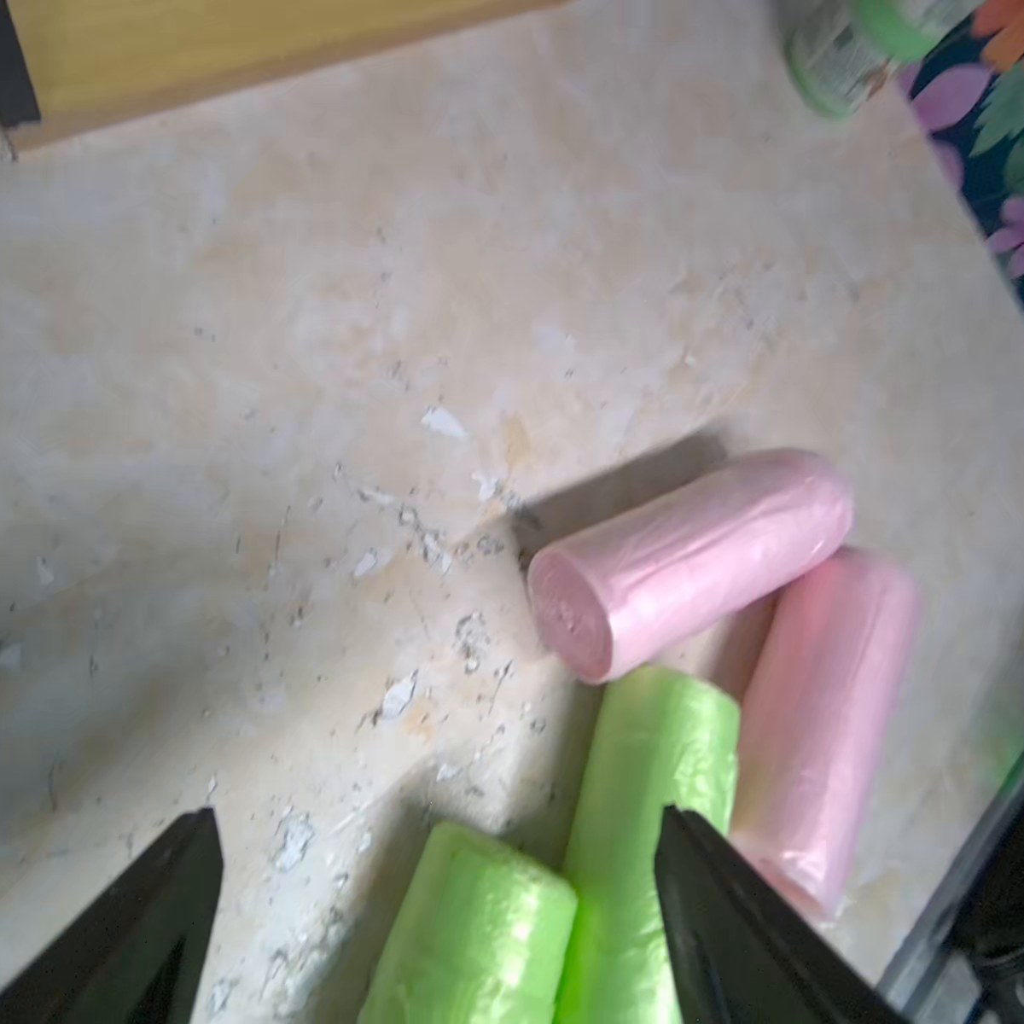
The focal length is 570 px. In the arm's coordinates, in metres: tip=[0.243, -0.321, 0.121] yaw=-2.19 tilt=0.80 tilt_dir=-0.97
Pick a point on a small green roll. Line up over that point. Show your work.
Small green roll: at (474, 951)
Spot straight below the gripper: (343, 762)
Gap right in the picture ≈ 0.033 m
Gap up in the picture ≈ -0.044 m
Picture right, in the arm's axes = (cos(yaw), sin(yaw)) = (cos(-2.19), sin(-2.19)) = (-0.580, -0.814)
Picture up, in the arm's axes = (-sin(yaw), cos(yaw)) = (0.814, -0.580)
Move = gap right × picture right + gap up × picture up = 0.033 × (-0.580, -0.814) + (-0.044) × (0.814, -0.580) = (-0.055, -0.001) m
New position = tip + move = (0.243, -0.321) + (-0.055, -0.001) = (0.188, -0.322) m
Length of the move = √((-0.055)² + (-0.001)²) = 0.055 m
Already lined up (within 0.02 m)? 0.055 ≥ 0.02, so no
